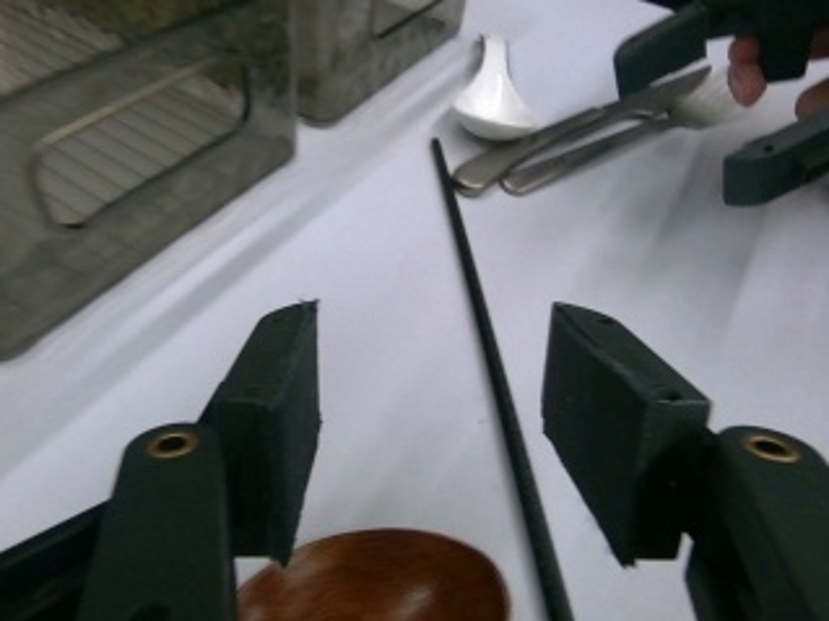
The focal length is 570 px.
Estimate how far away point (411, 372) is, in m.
0.190
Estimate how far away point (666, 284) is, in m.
0.229
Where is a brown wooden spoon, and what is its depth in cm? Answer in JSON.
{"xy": [372, 578], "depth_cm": 13.6}
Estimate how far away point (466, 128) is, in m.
0.264
